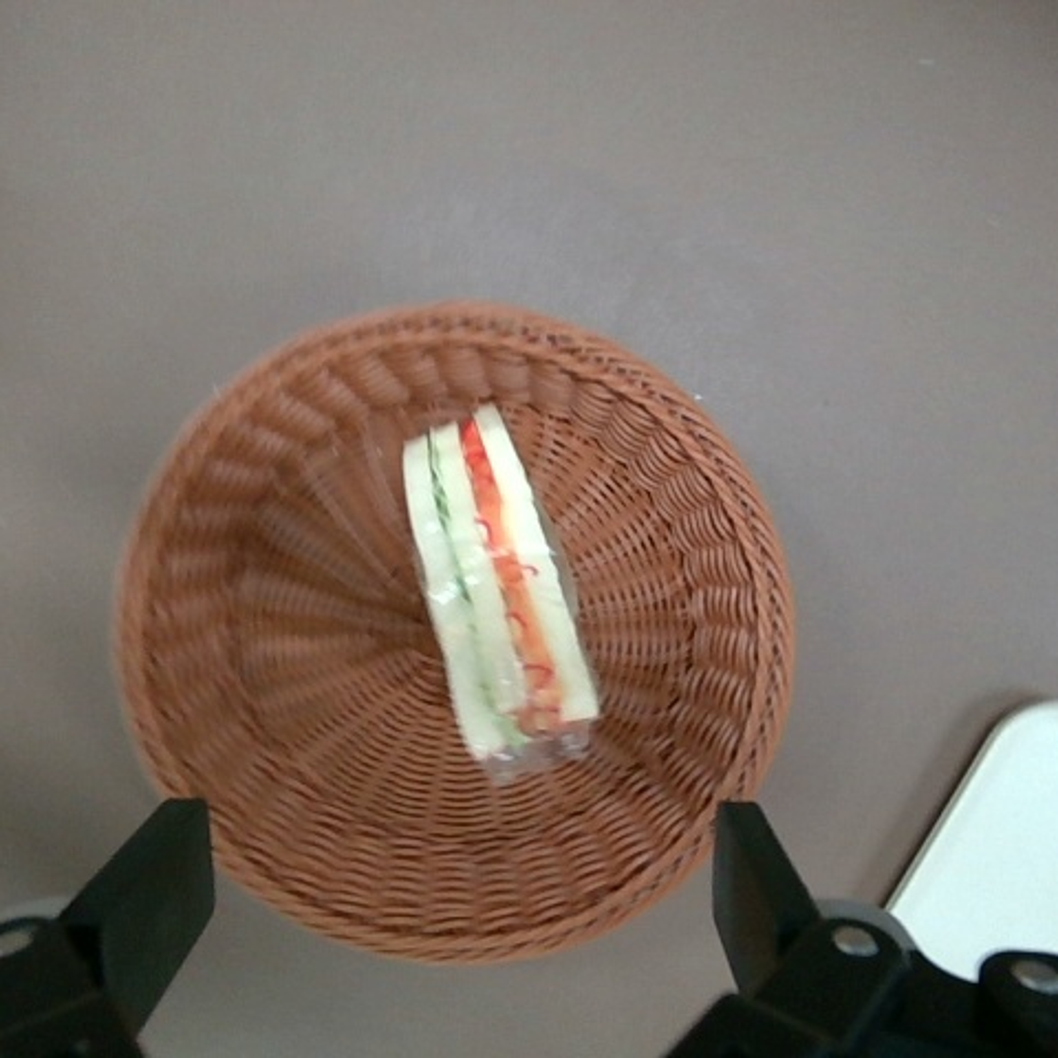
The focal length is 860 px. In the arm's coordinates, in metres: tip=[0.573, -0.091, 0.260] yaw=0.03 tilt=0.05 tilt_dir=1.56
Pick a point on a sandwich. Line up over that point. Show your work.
Sandwich: at (494, 587)
Where the gripper would land: (495, 643)
Error right in the image ~ 0.000 m
Error up in the image ~ 0.018 m
Image right, in the arm's axes = (cos(yaw), sin(yaw)) = (cos(0.03), sin(0.03)) = (1.000, 0.030)
Image up, in the arm's axes = (-sin(yaw), cos(yaw)) = (-0.030, 1.000)
Move = error right * image right + error up * image up = 0.000 * (1.000, 0.030) + 0.018 * (-0.030, 1.000) = (-0.001, 0.018) m
New position = tip + move = (0.573, -0.091) + (-0.001, 0.018) = (0.572, -0.073) m
Distance to move = sqrt((-0.001)**2 + 0.018**2) = 0.018 m
Lined up already (within 0.02 m)? 0.018 < 0.02, so yes
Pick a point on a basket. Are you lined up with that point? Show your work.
Basket: at (263, 662)
Where the gripper would land: (495, 643)
Error right in the image ~ -0.116 m
Error up in the image ~ -0.033 m
Image right, in the arm's axes = (cos(yaw), sin(yaw)) = (cos(0.03), sin(0.03)) = (1.000, 0.030)
Image up, in the arm's axes = (-sin(yaw), cos(yaw)) = (-0.030, 1.000)
Move = error right * image right + error up * image up = -0.116 * (1.000, 0.030) + (-0.033) * (-0.030, 1.000) = (-0.115, -0.036) m
New position = tip + move = (0.573, -0.091) + (-0.115, -0.036) = (0.458, -0.127) m
Distance to move = sqrt((-0.115)**2 + (-0.036)**2) = 0.121 m
Lined up (within 0.02 m)? 0.121 >= 0.02, so no
